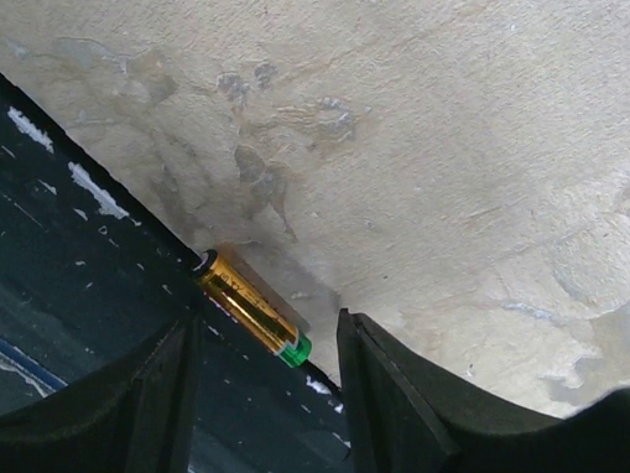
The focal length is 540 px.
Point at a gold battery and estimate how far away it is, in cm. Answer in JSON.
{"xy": [225, 284], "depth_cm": 14.6}
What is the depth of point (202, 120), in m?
0.131
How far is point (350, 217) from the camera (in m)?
0.144
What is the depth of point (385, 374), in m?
0.094
